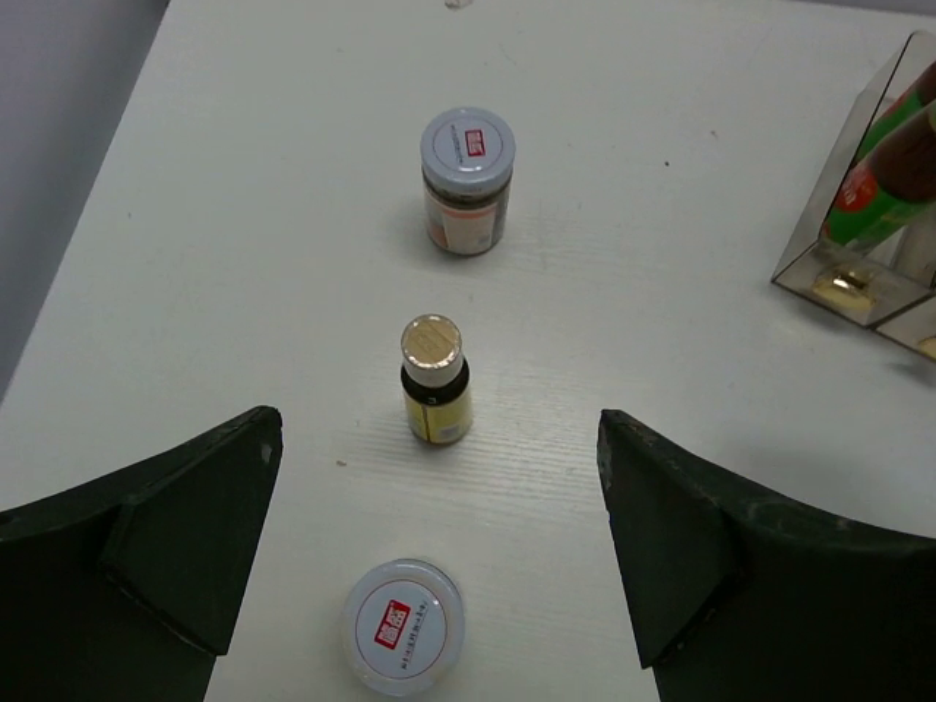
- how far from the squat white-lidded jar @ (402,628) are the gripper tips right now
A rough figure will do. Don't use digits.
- seventeen centimetres
